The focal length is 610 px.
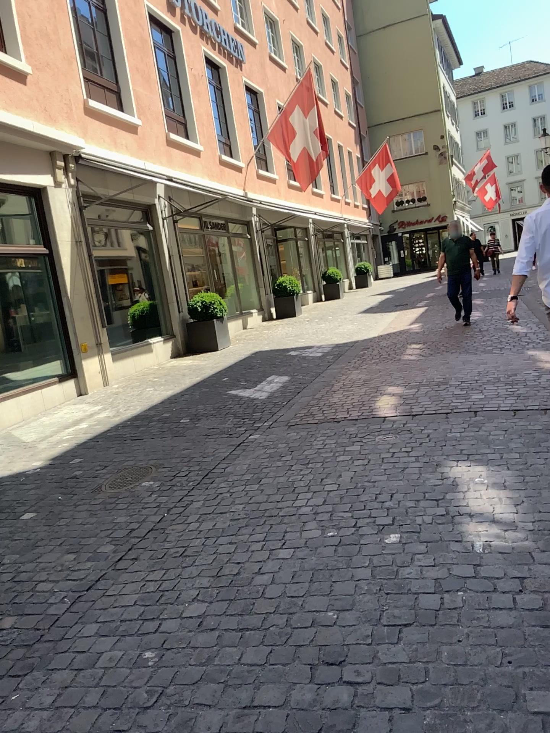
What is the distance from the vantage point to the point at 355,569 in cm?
259

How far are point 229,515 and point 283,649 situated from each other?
54.0 inches

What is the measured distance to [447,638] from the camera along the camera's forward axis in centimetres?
205

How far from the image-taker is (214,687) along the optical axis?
1993 millimetres

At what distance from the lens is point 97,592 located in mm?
2803

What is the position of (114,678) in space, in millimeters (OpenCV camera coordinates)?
(-565, 1099, 2143)

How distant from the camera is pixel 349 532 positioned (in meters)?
2.96

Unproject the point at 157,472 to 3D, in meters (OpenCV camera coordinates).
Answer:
(-0.86, 0.79, 4.47)

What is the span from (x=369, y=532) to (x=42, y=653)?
4.89 ft

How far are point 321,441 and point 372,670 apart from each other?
2.72 metres

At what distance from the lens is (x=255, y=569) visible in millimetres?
2746

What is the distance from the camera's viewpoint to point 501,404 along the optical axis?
491 centimetres

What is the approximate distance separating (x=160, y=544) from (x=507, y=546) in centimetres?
171

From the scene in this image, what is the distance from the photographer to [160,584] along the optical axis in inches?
109

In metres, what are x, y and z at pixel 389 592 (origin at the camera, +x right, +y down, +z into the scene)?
(0.44, 0.88, 2.37)

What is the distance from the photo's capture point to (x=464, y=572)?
2.44m
